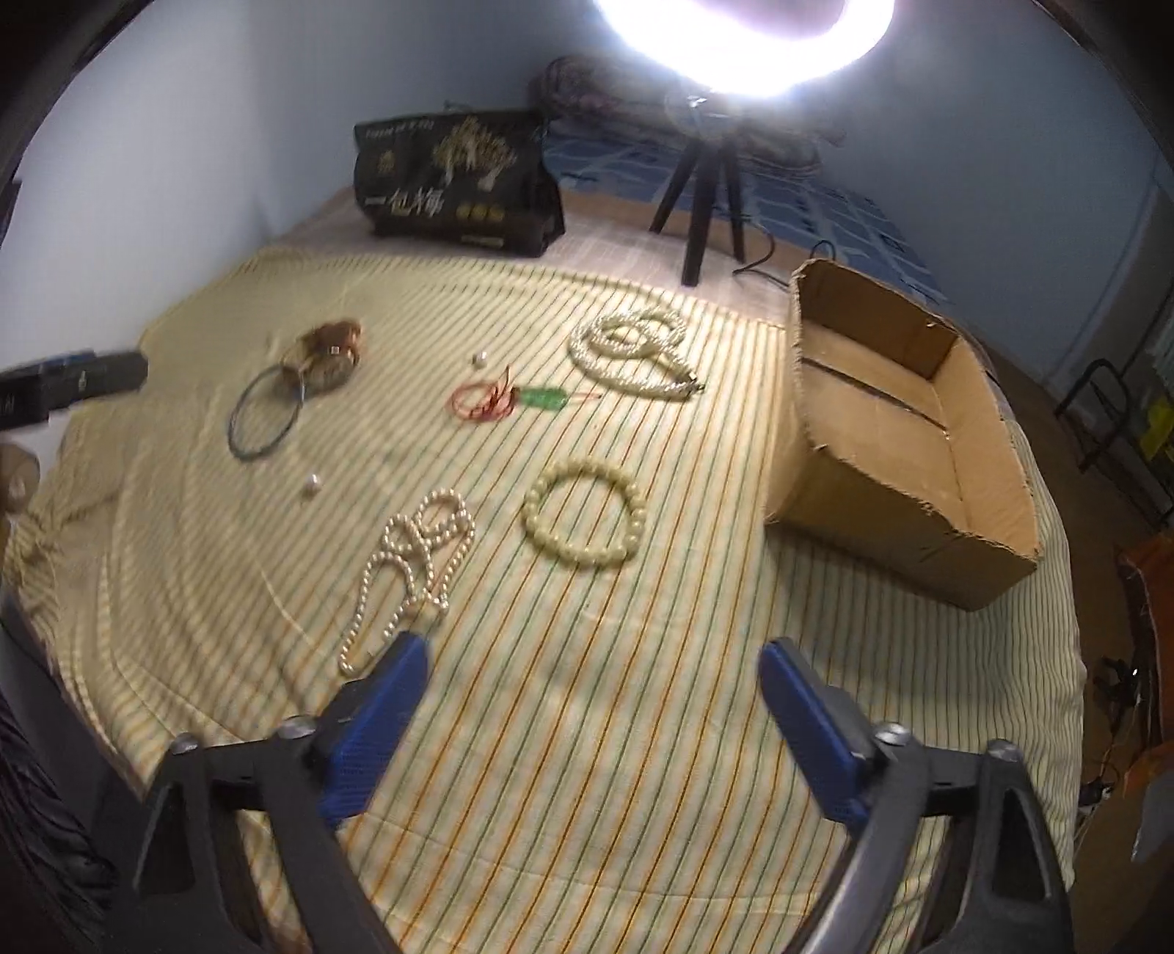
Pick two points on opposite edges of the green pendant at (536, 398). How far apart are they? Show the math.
Real size ≈ 3.1 cm
Opposite edges: (517, 398), (568, 399)
Size in the image = √((568 − 517)² + (399 − 398)²) = 51 px
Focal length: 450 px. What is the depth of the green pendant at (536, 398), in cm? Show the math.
Distance from the camera = focal length × real size ÷ size in the image = 450 × 3.1 ÷ 51 = 27.4 cm
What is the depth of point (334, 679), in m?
0.166
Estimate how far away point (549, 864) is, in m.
0.135
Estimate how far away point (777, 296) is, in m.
0.382
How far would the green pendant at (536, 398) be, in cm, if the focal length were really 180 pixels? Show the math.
Distance from the camera = focal length × real size ÷ size in the image = 180 × 3.1 ÷ 51 = 10.9 cm
